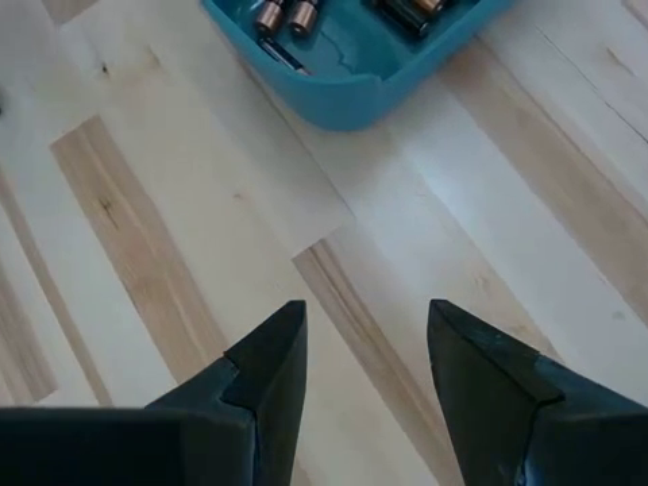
Operator: Not the pixel distance, the real one: how far is the surface at column 446, row 53 from the surface at column 197, row 209, in cm? Digits only.
Robot: 16.5
Operator: Give the depth of the surface at column 142, row 182 relative to the camera. Report lengths in cm. Digits only.
Robot: 26.6
Operator: how far apart the surface at column 142, row 182 and the surface at column 574, row 334
Report lengths in cm. Digits only.
Robot: 25.5
Operator: Depth of the surface at column 197, row 209 from the viewer, in cm? Digits only.
Robot: 25.8
Operator: Along the viewing direction, how far away is the surface at column 574, row 334, in cm? Digits only.
Robot: 22.0
Operator: Measured from the camera, is the surface at column 612, row 297 farther than the surface at column 467, row 72?
Robot: No.
Operator: Checking: how far is the surface at column 294, row 257 from my camera right now, in cm? Digits only.
Robot: 24.6
